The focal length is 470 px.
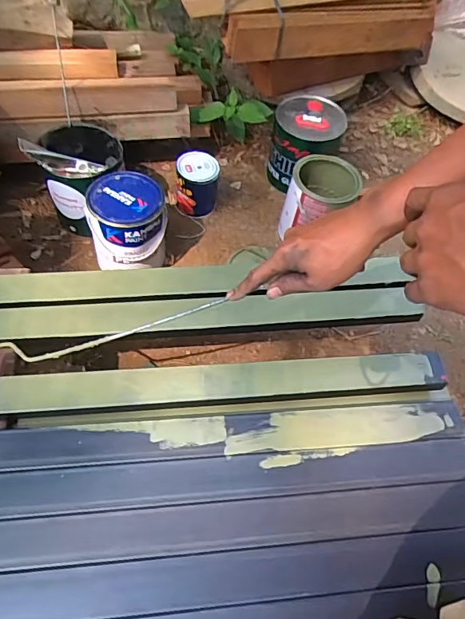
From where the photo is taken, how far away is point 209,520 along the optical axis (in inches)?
24.16

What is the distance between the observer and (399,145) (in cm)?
150.8

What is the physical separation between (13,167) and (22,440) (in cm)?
84.6

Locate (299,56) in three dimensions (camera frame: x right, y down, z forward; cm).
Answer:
(17.0, -64.7, 121.1)

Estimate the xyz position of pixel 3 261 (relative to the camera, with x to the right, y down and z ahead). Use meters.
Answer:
(-0.550, -0.116, 1.140)

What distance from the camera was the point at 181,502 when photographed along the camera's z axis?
0.623 m

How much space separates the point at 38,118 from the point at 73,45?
0.280 m

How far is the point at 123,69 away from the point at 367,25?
2.171 ft

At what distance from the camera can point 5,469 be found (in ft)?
2.066

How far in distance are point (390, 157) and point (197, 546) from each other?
1.293 m

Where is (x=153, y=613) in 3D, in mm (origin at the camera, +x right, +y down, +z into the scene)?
(-92, 356, 554)

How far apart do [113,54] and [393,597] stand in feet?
4.434

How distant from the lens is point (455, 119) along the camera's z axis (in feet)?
5.067

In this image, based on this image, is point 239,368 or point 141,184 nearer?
point 239,368

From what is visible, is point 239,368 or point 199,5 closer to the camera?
point 239,368

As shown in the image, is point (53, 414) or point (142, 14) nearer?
point (53, 414)

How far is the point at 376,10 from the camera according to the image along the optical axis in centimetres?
124.4

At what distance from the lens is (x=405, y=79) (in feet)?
5.008

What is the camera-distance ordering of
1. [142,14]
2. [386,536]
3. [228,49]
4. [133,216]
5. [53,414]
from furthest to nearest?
[142,14] → [228,49] → [133,216] → [53,414] → [386,536]

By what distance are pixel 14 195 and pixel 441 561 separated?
48.17 inches

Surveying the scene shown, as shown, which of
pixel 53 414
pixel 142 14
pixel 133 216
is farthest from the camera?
pixel 142 14

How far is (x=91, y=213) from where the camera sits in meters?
0.992

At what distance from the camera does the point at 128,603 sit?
55.8 cm
